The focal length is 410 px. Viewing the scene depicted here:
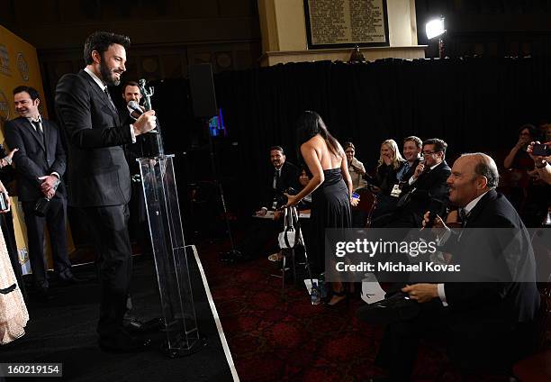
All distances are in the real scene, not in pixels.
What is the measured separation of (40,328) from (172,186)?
4.70ft

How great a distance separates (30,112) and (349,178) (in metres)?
2.69

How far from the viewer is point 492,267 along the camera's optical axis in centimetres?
164

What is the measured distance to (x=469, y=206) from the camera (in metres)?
1.95

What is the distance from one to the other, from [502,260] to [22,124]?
11.6ft

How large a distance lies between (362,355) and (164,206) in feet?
4.70

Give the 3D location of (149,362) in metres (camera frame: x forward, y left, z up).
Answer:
(2.12, 0.65, -0.88)

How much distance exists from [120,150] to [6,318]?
122cm

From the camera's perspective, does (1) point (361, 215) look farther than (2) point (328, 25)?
No

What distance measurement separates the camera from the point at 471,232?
1.76 m

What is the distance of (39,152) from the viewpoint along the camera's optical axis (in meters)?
3.46

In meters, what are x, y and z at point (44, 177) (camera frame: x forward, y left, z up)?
(3.37, 1.89, 0.11)

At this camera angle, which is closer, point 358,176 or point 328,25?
point 358,176

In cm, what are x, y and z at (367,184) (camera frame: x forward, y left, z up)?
(481, -108, 8)

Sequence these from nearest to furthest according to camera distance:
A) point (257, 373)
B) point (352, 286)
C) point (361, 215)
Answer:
point (257, 373) → point (352, 286) → point (361, 215)

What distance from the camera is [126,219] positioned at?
91.2 inches

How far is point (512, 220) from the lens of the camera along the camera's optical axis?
1.71m

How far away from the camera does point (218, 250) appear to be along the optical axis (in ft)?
16.5

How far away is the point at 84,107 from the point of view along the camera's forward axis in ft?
6.62

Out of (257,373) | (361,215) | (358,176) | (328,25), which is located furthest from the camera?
(328,25)

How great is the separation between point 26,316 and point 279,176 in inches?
107

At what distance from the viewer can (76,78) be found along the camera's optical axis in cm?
201

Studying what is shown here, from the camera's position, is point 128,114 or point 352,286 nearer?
point 352,286
